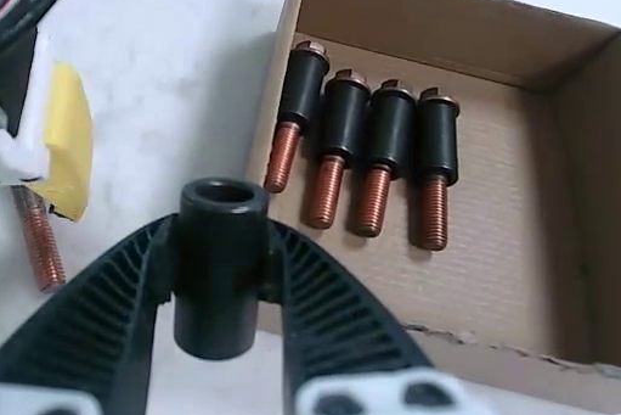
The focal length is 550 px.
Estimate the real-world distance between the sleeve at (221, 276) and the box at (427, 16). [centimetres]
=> 18 cm.
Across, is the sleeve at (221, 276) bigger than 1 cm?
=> Yes.
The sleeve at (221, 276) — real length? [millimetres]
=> 42 mm.
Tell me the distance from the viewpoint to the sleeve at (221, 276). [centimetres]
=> 12 cm.
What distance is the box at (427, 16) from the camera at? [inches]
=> 10 in.
